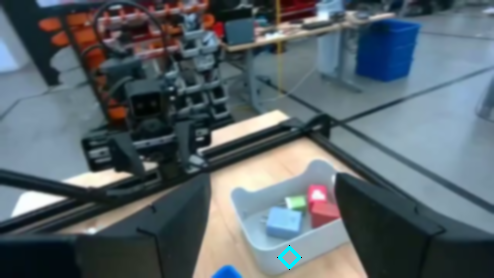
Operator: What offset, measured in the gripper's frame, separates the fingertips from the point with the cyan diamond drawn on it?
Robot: 2.0 in right, then 9.0 in down, then 7.1 in forward
